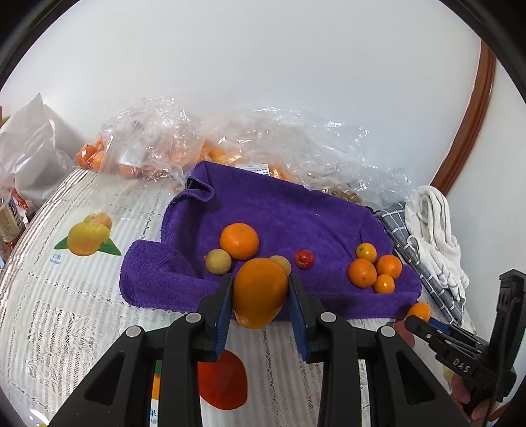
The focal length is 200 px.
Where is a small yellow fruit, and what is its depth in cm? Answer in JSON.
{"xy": [218, 261], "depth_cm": 17.8}
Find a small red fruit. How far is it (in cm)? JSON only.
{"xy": [304, 258], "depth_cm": 22.2}
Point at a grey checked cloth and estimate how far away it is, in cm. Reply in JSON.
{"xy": [391, 217], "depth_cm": 38.3}
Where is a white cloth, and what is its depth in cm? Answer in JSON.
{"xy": [428, 223], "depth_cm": 33.8}
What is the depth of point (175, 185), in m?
0.27
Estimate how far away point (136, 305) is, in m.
0.14
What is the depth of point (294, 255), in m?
0.23
